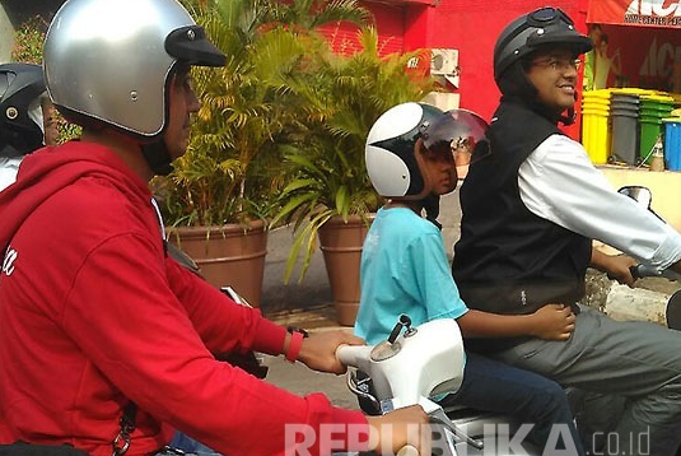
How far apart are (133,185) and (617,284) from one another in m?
1.52

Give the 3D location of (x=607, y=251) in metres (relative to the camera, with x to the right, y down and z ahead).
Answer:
(0.72, 0.06, 2.52)

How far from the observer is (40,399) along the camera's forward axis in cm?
148

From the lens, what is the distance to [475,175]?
2.38 metres

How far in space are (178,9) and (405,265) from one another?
0.86m

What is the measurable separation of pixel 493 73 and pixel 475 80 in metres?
0.83

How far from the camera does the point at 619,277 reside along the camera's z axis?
8.32 feet

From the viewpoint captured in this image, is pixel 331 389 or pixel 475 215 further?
pixel 331 389

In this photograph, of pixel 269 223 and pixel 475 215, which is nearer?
pixel 475 215

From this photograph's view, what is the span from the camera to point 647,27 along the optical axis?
2.95 metres

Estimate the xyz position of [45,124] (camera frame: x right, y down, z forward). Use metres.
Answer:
(-0.99, -0.35, 2.95)

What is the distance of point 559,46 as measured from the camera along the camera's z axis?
2280 millimetres

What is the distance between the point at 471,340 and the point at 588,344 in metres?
0.29

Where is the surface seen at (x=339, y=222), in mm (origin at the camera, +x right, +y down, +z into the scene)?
(-10, -37, 5807)

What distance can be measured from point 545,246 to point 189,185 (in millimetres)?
3393

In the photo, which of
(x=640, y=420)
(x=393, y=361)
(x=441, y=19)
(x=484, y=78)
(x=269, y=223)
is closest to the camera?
(x=393, y=361)

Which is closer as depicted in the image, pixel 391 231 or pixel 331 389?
pixel 391 231

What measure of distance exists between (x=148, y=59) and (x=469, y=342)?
1.12 meters

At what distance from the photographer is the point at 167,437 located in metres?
1.63

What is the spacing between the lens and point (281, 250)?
5956 mm

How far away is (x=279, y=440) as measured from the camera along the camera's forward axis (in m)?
1.51

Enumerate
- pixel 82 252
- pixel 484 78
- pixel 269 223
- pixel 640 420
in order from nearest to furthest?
pixel 82 252, pixel 640 420, pixel 484 78, pixel 269 223

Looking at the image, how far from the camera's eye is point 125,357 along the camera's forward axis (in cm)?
141
